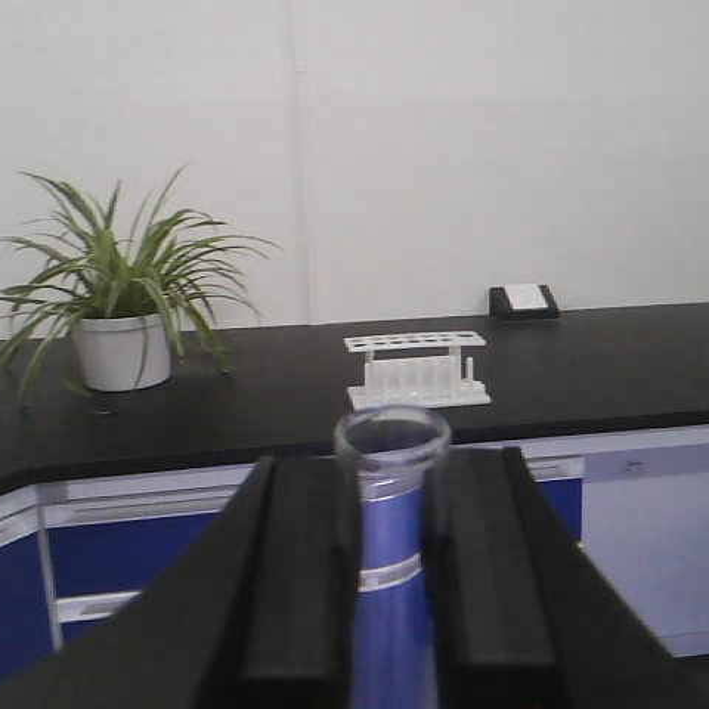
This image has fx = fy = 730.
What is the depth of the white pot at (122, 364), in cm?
126.0
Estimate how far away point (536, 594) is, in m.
0.077
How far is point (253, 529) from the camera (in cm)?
8.8
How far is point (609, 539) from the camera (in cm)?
155.7
